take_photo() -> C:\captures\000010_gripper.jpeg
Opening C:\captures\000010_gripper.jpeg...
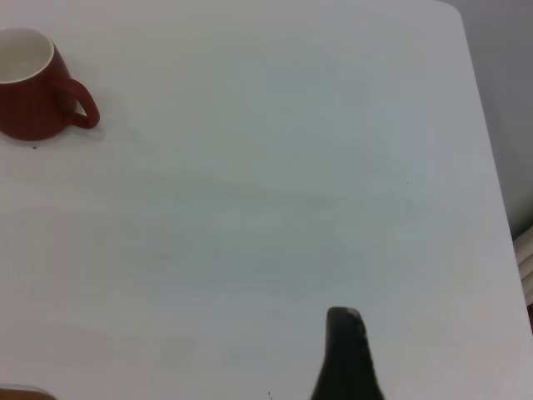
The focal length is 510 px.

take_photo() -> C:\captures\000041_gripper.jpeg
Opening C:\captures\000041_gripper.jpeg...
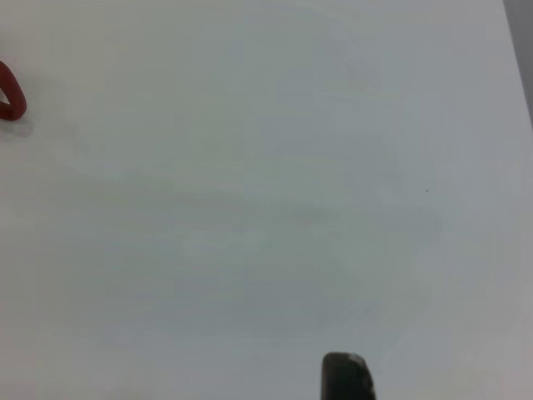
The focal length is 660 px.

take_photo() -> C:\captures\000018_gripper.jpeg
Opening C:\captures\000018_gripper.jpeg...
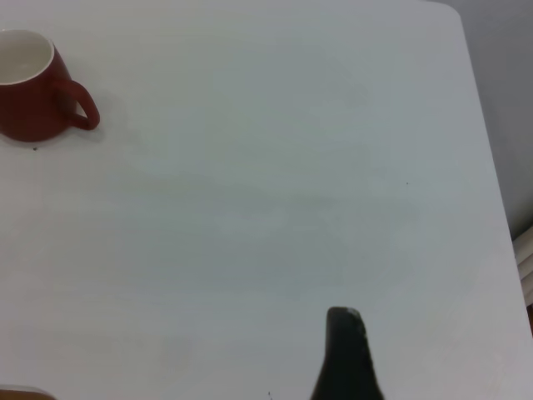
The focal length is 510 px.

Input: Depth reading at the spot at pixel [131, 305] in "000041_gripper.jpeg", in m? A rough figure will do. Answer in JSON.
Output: {"value_m": 0.49}
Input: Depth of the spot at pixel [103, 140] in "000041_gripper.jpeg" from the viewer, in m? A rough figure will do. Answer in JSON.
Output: {"value_m": 0.56}
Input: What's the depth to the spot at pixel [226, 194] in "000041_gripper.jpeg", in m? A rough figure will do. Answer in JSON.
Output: {"value_m": 0.55}
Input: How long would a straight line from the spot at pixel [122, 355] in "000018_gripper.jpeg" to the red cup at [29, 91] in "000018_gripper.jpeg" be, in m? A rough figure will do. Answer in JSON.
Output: {"value_m": 0.26}
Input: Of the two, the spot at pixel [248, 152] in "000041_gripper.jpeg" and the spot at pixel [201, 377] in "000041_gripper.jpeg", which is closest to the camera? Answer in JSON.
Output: {"value": "spot at pixel [201, 377] in \"000041_gripper.jpeg\""}
